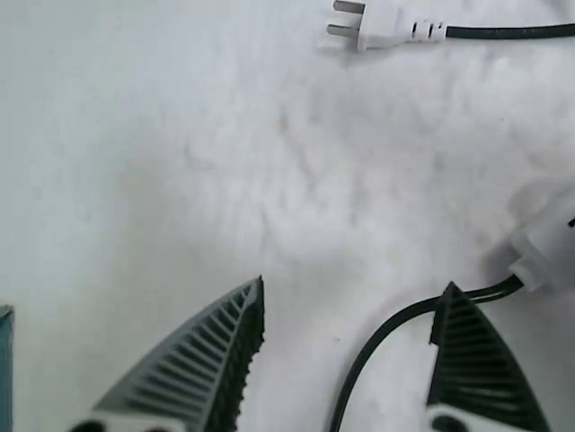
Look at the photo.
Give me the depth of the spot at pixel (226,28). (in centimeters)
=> Depth: 21.6 cm.
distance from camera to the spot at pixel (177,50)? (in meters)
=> 0.221 m or so.
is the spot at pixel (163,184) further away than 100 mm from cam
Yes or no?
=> Yes
